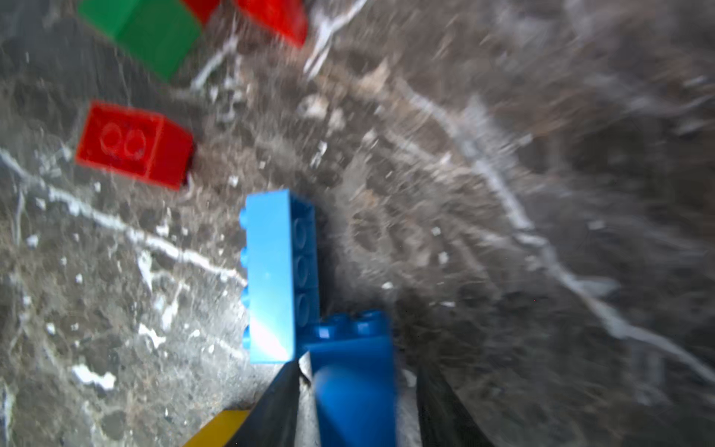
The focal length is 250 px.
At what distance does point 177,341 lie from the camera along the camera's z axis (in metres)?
0.14

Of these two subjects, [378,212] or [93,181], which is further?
[93,181]

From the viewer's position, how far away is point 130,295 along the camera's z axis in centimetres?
14.7

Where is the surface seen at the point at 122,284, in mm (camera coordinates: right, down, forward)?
(-137, 30, 148)

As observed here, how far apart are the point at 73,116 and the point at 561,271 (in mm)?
296

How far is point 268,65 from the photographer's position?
14.4cm

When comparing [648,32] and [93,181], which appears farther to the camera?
[93,181]

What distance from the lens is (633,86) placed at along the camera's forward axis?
0.11 meters

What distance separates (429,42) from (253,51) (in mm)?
100

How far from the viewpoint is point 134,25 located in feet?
0.42

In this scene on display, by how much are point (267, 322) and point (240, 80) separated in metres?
0.13

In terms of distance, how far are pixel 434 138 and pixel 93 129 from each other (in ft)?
0.59

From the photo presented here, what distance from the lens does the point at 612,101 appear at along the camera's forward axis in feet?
0.37

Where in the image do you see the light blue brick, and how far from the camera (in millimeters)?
[275,271], 100 millimeters

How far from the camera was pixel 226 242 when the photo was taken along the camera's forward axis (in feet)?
0.46

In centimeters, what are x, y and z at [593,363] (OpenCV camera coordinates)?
(10.2, 5.3, 10.7)

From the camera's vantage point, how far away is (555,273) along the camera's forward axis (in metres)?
0.11
